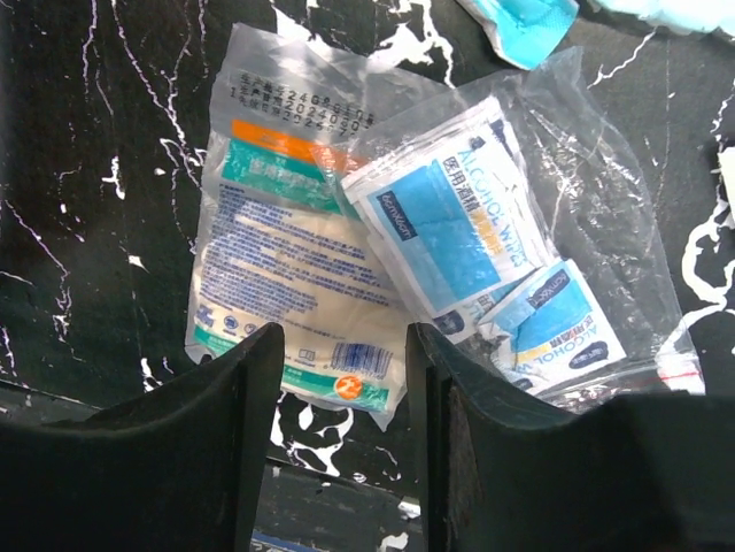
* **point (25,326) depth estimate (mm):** 217
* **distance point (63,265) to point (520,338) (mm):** 189
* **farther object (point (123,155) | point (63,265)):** point (63,265)
